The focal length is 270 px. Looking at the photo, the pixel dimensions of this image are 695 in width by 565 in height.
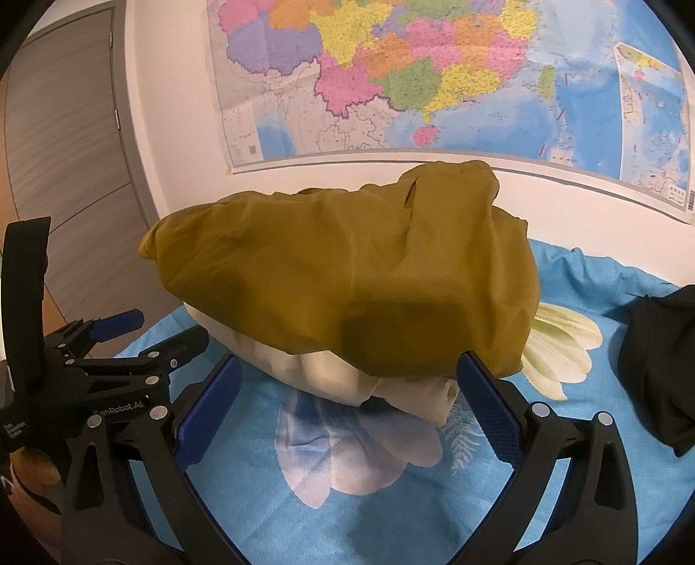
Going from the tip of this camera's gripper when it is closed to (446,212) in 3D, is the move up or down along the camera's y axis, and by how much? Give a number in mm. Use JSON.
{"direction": "up", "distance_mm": 93}

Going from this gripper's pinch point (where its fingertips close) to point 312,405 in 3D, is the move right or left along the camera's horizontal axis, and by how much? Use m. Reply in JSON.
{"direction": "left", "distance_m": 0.030}

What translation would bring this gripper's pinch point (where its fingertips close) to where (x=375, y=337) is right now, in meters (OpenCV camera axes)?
(0.015, -0.006, 0.018)

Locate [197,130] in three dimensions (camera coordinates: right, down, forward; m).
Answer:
(-0.424, -0.435, 0.585)

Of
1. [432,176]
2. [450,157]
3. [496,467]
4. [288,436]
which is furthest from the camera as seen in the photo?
[450,157]

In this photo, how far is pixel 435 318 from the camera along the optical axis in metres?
0.15

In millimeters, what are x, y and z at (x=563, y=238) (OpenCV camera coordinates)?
(279, -58, 258)

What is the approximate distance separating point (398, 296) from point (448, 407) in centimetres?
8.2

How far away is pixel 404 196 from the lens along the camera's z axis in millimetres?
222

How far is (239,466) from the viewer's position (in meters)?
0.17

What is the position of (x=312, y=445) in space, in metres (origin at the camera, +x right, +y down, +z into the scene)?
(-0.027, 0.125, 0.179)

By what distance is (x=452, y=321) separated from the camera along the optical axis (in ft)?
0.47

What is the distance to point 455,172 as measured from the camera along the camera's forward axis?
23.9cm

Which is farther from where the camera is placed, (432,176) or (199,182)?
(199,182)

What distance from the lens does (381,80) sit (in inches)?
11.37

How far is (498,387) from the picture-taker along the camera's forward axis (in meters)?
0.08

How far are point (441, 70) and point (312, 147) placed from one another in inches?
10.15

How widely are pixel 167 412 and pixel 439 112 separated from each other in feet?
1.23

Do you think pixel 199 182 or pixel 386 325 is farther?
pixel 199 182

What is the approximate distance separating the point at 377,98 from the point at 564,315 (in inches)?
14.37

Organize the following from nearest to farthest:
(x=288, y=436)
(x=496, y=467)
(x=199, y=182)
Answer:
(x=496, y=467) → (x=288, y=436) → (x=199, y=182)

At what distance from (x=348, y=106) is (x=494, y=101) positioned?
214mm

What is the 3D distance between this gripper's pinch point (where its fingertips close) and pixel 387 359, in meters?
0.03

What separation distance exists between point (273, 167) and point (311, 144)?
0.402ft

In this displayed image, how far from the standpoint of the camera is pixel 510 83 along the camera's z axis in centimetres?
19.8

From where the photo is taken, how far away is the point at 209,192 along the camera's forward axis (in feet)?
2.34
